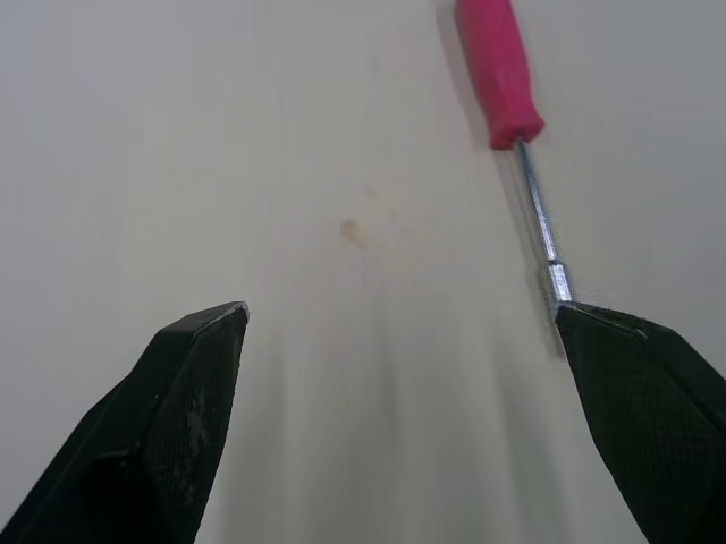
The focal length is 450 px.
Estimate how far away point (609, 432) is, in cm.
8.1
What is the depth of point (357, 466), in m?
0.137
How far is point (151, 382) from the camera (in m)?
0.064
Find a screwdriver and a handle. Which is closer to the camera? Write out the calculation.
Screwdriver: at (651, 396), depth ~ 6.9 cm
Handle: at (490, 33), depth ~ 18.0 cm
Comparison: 6.9 < 18.0
Answer: screwdriver
